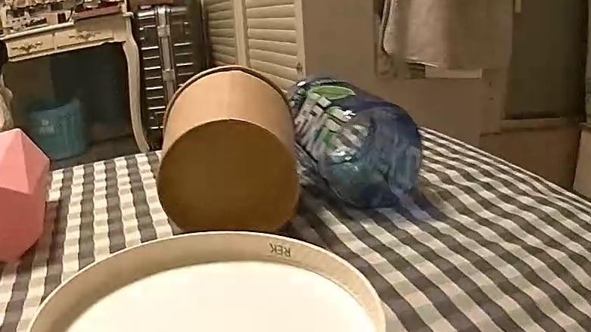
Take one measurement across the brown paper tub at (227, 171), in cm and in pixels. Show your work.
Actual span ≈ 6.5 cm
Opposite edges: (163, 148), (293, 149)
Span in pixels = √((293 - 163)² + (149 - 148)²) = 130 px
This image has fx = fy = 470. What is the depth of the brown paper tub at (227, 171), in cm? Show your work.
Depth = focal length × actual span / span in pixels = 470 × 6.5 / 130 = 23.5 cm
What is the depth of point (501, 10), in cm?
113.3
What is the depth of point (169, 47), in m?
2.093
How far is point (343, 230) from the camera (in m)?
0.259
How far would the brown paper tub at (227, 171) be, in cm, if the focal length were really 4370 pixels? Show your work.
Depth = focal length × actual span / span in pixels = 4370 × 6.5 / 130 = 218.5 cm
